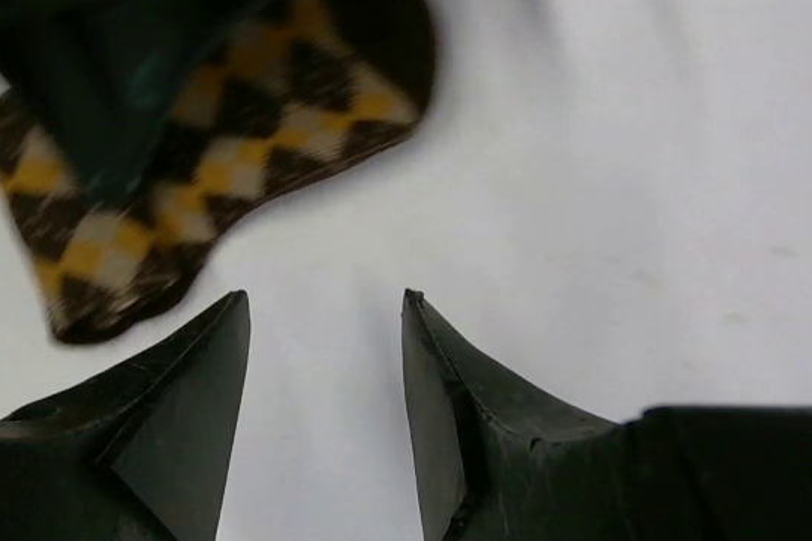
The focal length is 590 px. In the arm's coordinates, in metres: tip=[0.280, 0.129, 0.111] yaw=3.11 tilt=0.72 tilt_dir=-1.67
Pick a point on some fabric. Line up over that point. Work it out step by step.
Fabric: pixel (321, 81)
Where the gripper would land: (319, 240)
Offset right in the image ≈ 0.001 m
Offset up in the image ≈ 0.066 m
Image right, in the arm's axes = (cos(yaw), sin(yaw)) = (cos(3.11), sin(3.11)) = (-1.000, 0.032)
Image up, in the arm's axes = (-sin(yaw), cos(yaw)) = (-0.032, -1.000)
Move = offset right × image right + offset up × image up = 0.001 × (-1.000, 0.032) + 0.066 × (-0.032, -1.000) = (-0.003, -0.066) m
Target = tip + move = (0.280, 0.129) + (-0.003, -0.066) = (0.277, 0.063) m
Length of the move = √((-0.003)² + (-0.066)²) = 0.066 m
Lined up already (within 0.02 m)? 0.066 ≥ 0.02, so no
